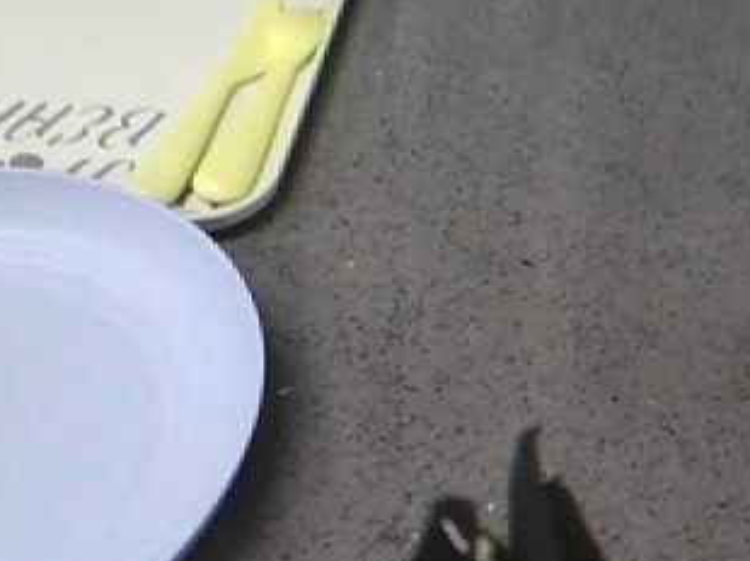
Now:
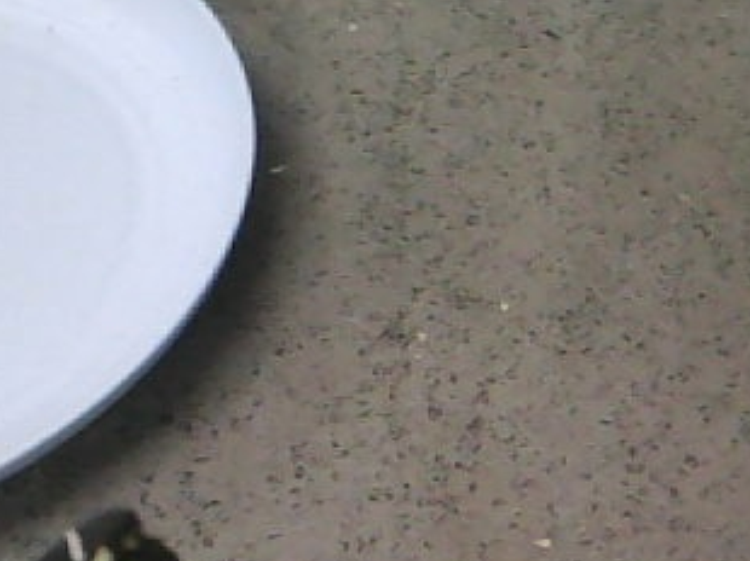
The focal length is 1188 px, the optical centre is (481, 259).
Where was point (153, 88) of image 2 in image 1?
[174, 324]
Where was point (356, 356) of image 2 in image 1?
[356, 558]
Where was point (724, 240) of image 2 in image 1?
[688, 440]
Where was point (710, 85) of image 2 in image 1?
[669, 303]
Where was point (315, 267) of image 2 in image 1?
[318, 477]
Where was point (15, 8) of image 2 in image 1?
[53, 260]
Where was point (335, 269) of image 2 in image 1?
[335, 479]
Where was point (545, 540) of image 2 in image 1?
out of view
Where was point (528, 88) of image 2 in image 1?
[507, 311]
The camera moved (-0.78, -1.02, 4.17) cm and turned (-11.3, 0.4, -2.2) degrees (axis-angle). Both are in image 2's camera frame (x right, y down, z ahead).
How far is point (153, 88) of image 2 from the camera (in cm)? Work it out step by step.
Same point in image 1: (174, 324)
Lens distortion: small
Without the rotation = (174, 324) rotated by (11.3, -0.4, 2.2) degrees = (164, 76)
Disparity in y = 76 − 88 = -12 px
Pixels from centre = 76 − 259 = -183 px
Depth = (focal length × move down − pixels from centre × move ahead) / disparity = (1188 × (-1.02) − (-183) × 4.17) / (-12) = (-1211.76 − (-763.11)) / (-12) = -448.65 / (-12) = 37.4 cm
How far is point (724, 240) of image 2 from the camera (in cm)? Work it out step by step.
Same point in image 1: (688, 440)
Lens distortion: small
Without the rotation = (688, 440) rotated by (11.3, -0.4, 2.2) degrees = (675, 212)
Disparity in x = 675 − 724 = -49 px
Pixels from centre = 675 − 481 = 194 px
Depth = (focal length × move right − pixels from centre × move ahead) / disparity = (1188 × (-0.78) − 194 × 4.17) / (-49) = (-926.64 − 808.98) / (-49) = -1735.62 / (-49) = 35.4 cm
